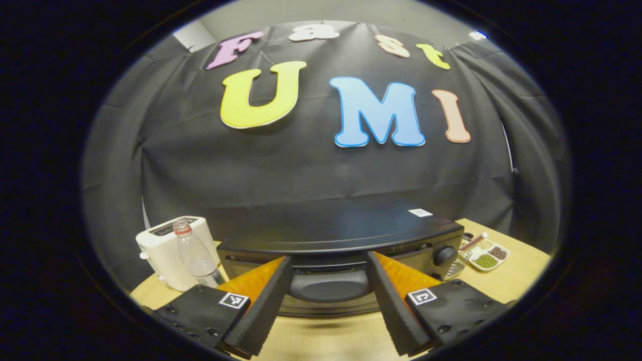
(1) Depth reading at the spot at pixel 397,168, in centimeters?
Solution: 54.9 centimetres
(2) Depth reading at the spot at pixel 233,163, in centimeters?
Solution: 52.5 centimetres
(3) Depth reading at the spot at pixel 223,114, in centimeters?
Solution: 50.5 centimetres
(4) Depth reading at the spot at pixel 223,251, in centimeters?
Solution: 17.0 centimetres
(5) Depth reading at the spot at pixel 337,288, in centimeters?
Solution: 11.9 centimetres
